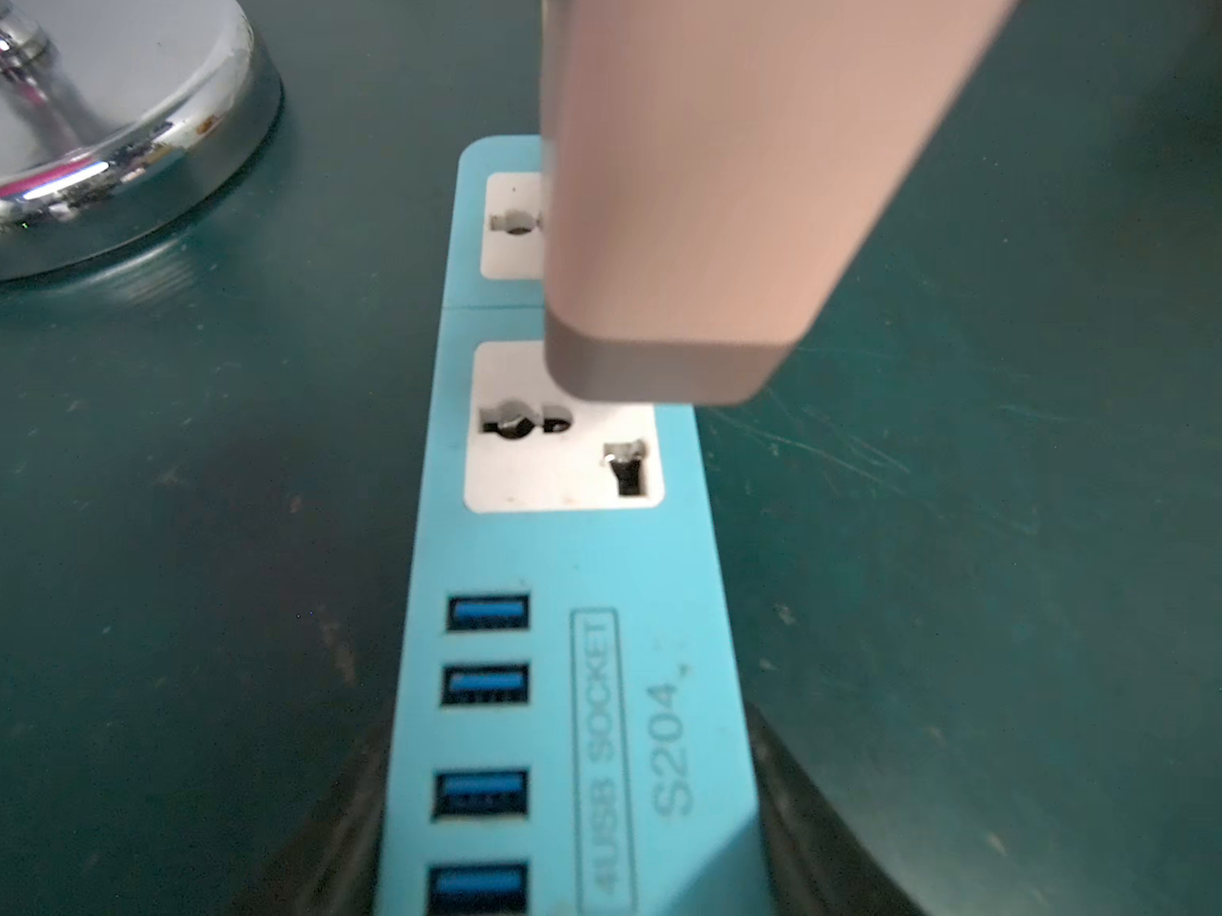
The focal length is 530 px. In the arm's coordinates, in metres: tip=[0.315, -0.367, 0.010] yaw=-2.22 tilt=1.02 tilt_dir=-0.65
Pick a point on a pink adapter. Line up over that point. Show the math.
Pink adapter: pixel (710, 214)
Going straight down, the gripper lands at: (576, 732)
Error right in the image ≈ 0.011 m
Error up in the image ≈ 0.031 m
Image right, in the arm's axes = (cos(yaw), sin(yaw)) = (cos(-2.22), sin(-2.22)) = (-0.605, -0.797)
Image up, in the arm's axes = (-sin(yaw), cos(yaw)) = (0.797, -0.605)
Move = error right × image right + error up × image up = 0.011 × (-0.605, -0.797) + 0.031 × (0.797, -0.605) = (0.018, -0.028) m
New position = tip + move = (0.315, -0.367) + (0.018, -0.028) = (0.333, -0.395) m
Distance to move = √(0.018² + (-0.028)²) = 0.033 m
Lined up to begin with (within 0.02 m)? 0.033 ≥ 0.02, so no
